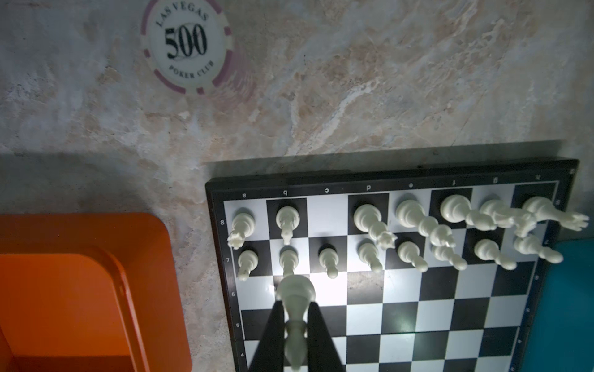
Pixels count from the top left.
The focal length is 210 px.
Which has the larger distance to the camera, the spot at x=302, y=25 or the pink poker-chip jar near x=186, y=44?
spot at x=302, y=25
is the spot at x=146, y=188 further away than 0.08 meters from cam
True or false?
true
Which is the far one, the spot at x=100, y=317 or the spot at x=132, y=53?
spot at x=100, y=317
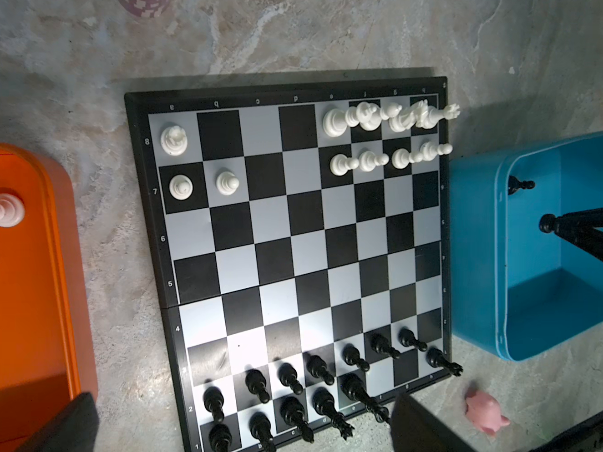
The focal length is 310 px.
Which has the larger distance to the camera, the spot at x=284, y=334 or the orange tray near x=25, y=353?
spot at x=284, y=334
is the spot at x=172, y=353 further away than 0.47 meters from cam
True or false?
false
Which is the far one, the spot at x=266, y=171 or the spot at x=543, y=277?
spot at x=543, y=277
